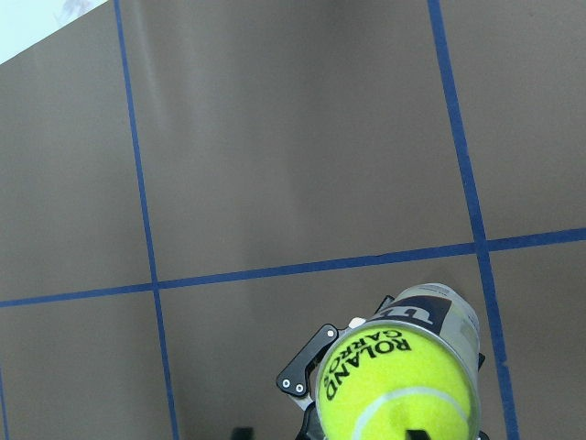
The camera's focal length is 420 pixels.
Of the pair the point at x=410, y=33 and the point at x=222, y=269, the one farther out is the point at x=222, y=269.
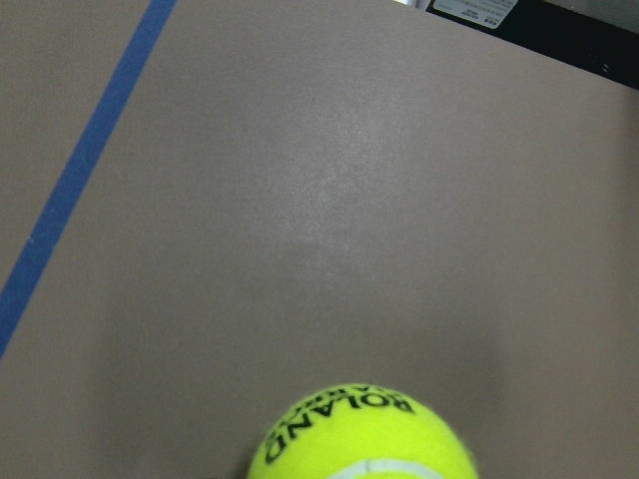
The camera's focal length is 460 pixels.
Of the pair the point at x=404, y=159 and the point at x=363, y=376, the one farther out is the point at x=404, y=159.
